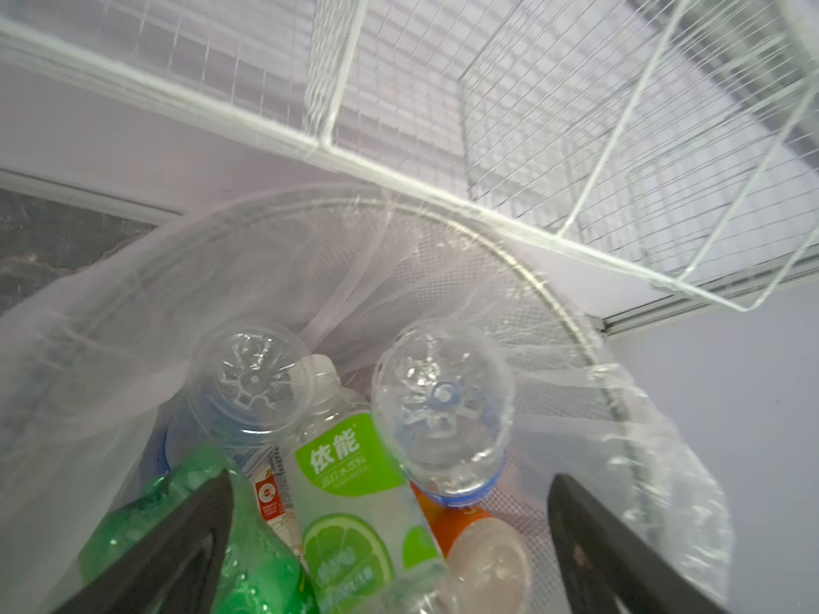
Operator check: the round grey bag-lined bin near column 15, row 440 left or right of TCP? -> Left
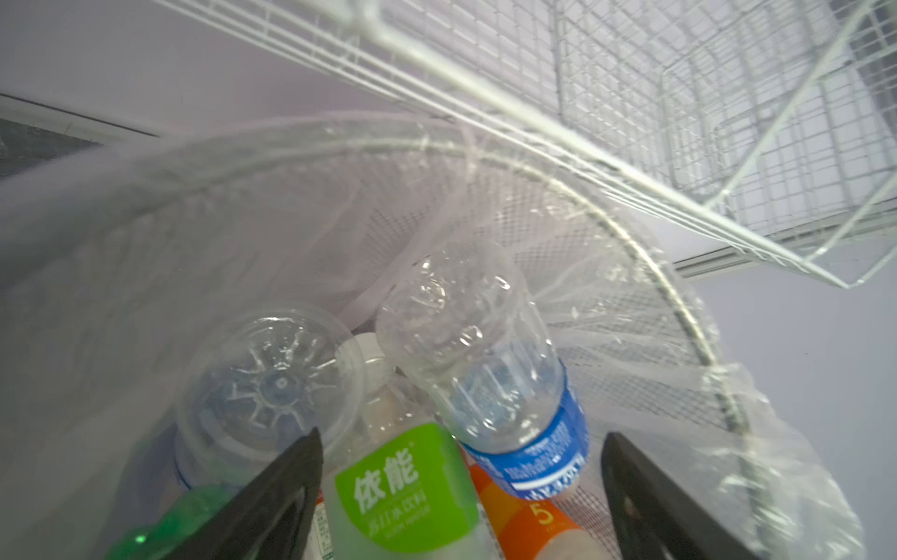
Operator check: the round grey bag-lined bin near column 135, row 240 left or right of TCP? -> Left
